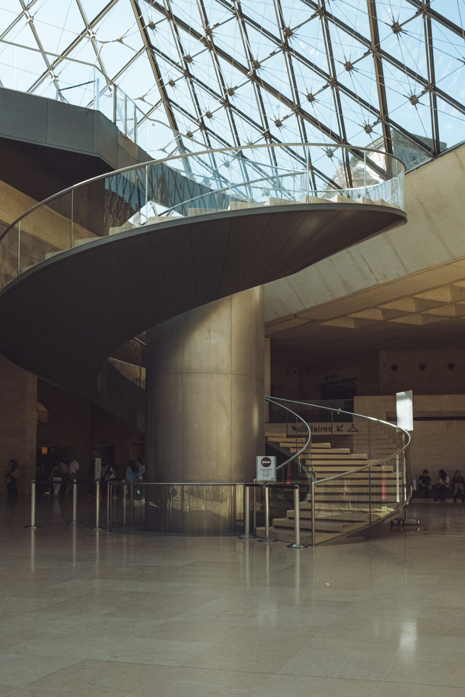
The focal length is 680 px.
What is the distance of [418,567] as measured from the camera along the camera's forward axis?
8859mm

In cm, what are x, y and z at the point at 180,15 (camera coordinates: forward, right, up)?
(3247, -248, 1583)

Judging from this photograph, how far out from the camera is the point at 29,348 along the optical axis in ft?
46.3

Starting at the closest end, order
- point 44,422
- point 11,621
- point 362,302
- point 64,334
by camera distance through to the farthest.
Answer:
point 11,621 → point 64,334 → point 362,302 → point 44,422

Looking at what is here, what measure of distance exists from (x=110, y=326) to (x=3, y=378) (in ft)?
52.3

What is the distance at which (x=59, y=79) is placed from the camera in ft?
62.2

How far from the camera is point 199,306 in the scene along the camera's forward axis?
509 inches

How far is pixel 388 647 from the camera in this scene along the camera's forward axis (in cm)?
488

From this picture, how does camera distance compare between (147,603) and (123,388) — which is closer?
(147,603)

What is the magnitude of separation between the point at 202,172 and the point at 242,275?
6.16 feet

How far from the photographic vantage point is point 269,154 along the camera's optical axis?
1162 cm

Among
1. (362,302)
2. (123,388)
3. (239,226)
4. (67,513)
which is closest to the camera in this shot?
(239,226)

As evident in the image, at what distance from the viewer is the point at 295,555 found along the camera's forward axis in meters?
9.99

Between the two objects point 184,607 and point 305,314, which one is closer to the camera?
point 184,607

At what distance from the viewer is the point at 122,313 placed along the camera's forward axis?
12.1 metres

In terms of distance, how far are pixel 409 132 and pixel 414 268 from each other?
595 centimetres

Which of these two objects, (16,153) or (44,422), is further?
(44,422)

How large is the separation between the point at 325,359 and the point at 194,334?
29.9m

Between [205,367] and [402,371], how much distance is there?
1032 inches

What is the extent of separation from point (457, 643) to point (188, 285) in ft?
25.8

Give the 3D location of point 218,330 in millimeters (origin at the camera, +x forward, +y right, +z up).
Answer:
(13305, -276, 348)

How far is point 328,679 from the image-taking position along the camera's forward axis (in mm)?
4152

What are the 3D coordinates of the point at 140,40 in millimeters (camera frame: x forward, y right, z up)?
(34281, -4623, 15454)
